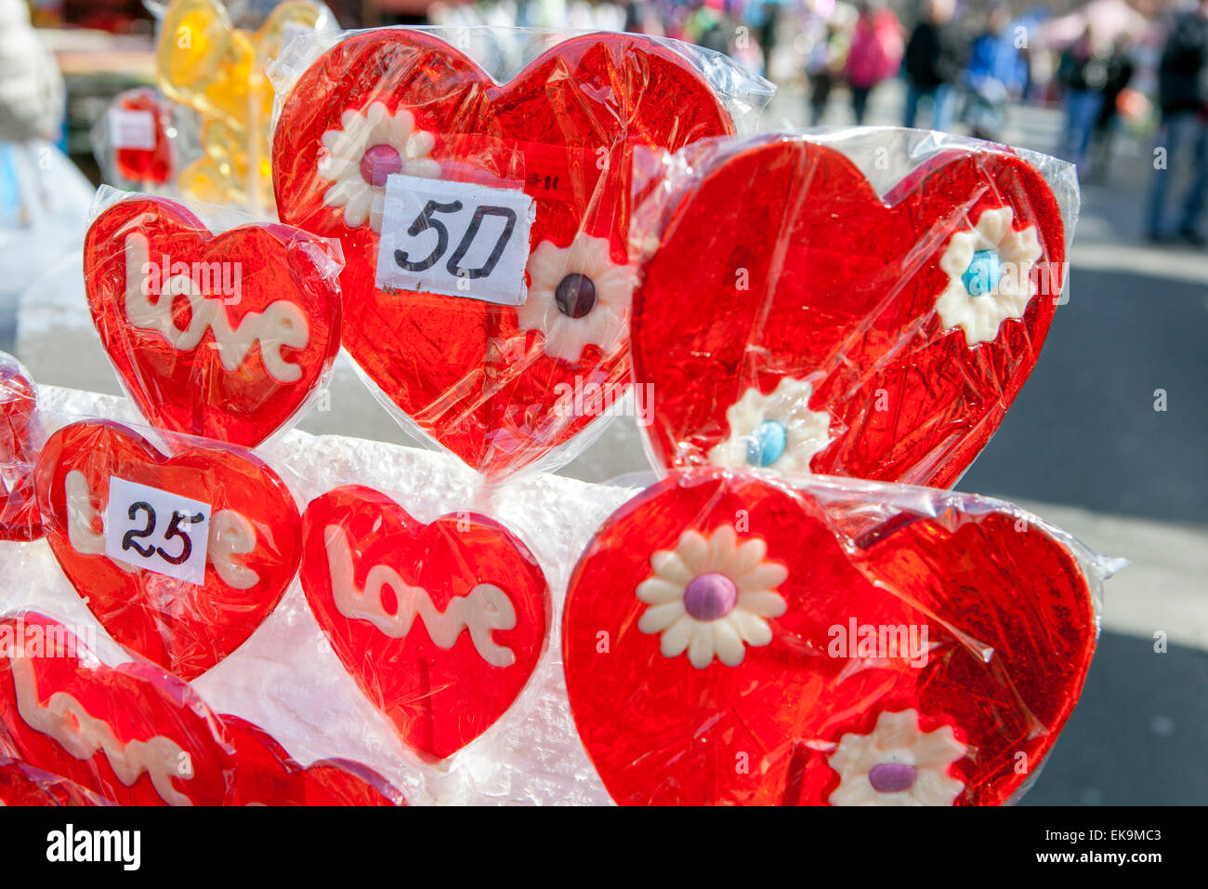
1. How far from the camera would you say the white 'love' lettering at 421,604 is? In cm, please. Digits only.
43.0
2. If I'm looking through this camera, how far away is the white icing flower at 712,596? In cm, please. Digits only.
37.7
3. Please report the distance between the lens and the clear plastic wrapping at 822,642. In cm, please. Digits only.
38.6
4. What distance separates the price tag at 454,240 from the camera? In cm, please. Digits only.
42.8
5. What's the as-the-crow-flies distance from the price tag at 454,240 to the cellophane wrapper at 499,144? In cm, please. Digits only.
3.0
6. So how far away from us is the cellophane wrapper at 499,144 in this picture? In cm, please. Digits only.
43.4
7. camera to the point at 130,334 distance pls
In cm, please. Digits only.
44.4
